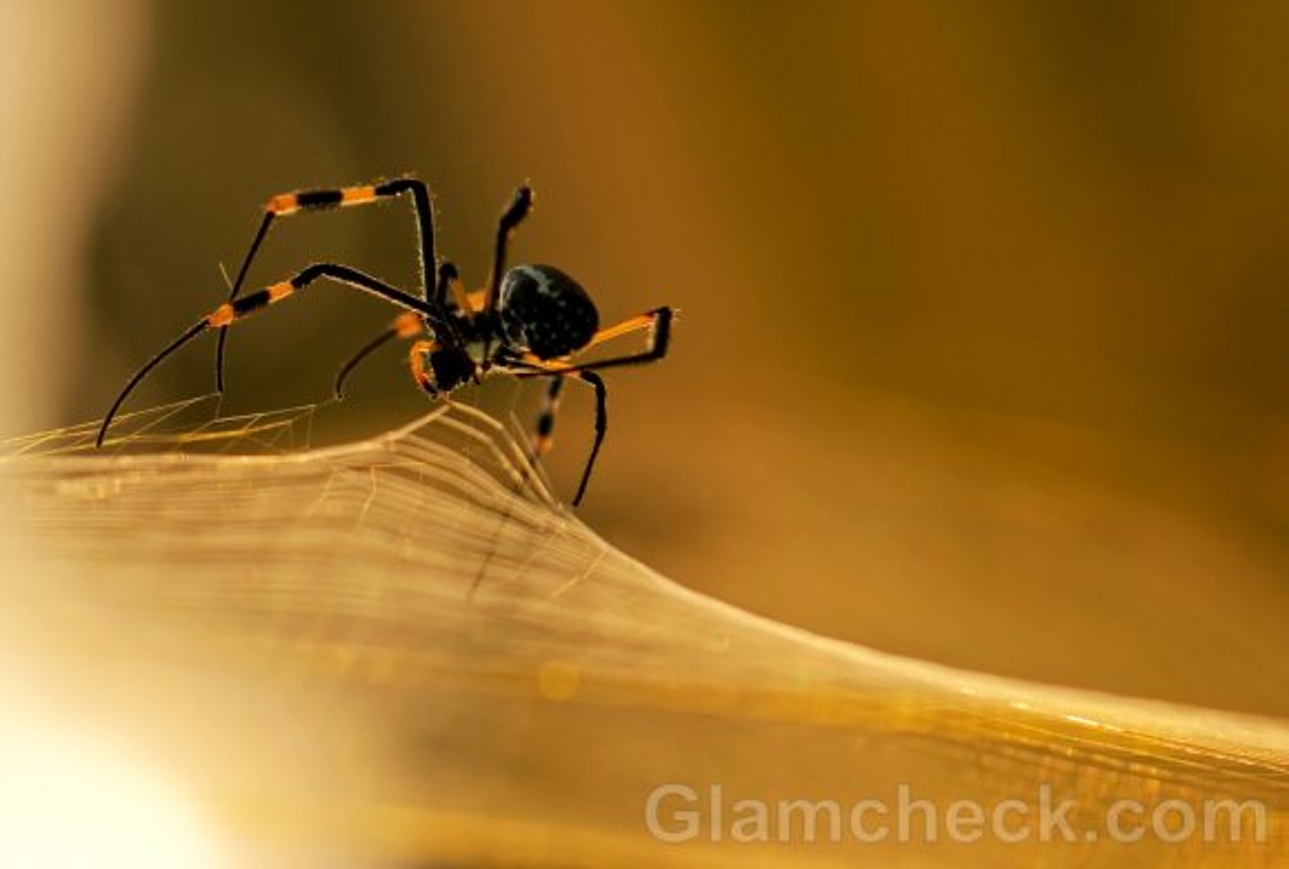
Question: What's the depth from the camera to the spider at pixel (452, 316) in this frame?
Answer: 184 mm

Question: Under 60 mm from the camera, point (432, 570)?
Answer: No

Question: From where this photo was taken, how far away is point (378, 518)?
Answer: 121 mm

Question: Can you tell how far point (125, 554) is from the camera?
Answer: 115 mm

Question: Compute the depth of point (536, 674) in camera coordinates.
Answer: 120 mm

